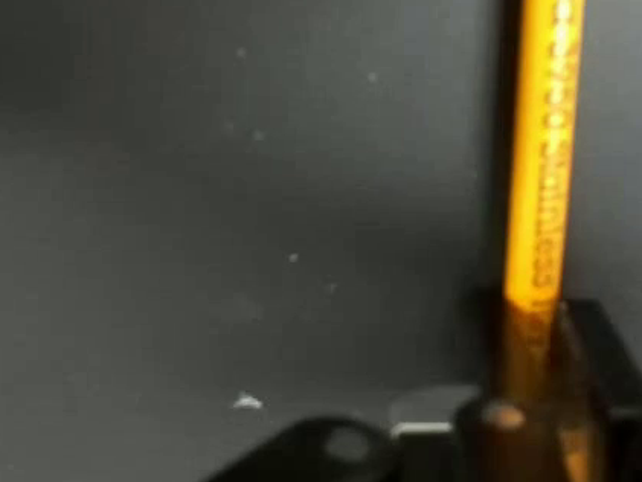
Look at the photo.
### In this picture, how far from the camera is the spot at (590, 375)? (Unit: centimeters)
approximately 14.3 centimeters

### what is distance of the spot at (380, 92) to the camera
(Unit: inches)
approximately 6.4 inches

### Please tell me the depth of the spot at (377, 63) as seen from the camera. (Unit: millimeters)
approximately 160 millimeters

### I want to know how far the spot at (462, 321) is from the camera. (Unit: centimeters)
approximately 17.8 centimeters

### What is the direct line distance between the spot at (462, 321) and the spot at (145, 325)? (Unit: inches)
approximately 2.0 inches

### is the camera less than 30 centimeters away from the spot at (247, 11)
yes

